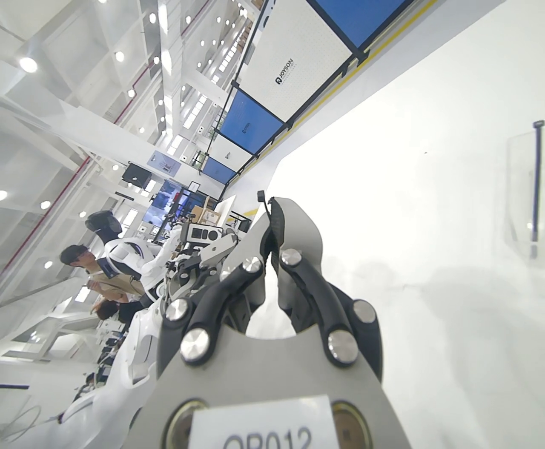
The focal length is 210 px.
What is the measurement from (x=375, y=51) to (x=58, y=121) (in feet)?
18.81

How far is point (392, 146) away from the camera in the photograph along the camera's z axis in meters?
0.31

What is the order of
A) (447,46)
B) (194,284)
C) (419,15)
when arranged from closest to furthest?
(194,284) → (447,46) → (419,15)

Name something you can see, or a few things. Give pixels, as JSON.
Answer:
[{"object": "zip tie", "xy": [262, 197]}, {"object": "clear sheet", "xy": [518, 190]}]

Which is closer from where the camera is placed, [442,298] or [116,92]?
[442,298]

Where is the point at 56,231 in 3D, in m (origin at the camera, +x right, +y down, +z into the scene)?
(-5.564, 0.413, 4.708)

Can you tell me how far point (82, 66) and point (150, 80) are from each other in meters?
1.55

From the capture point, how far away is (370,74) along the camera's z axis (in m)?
1.74

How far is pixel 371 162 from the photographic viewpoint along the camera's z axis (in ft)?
1.10

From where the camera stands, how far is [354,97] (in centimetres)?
180.6

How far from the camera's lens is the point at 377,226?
10.63 inches

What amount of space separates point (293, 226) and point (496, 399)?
0.19 m

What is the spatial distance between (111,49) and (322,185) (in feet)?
20.75

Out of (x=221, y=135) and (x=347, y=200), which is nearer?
(x=347, y=200)

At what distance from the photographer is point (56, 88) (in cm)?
377.3

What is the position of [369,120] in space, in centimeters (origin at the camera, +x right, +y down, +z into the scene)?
(19.0, -19.2, 39.0)

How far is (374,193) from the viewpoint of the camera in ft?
0.98

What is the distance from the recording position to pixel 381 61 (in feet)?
5.46
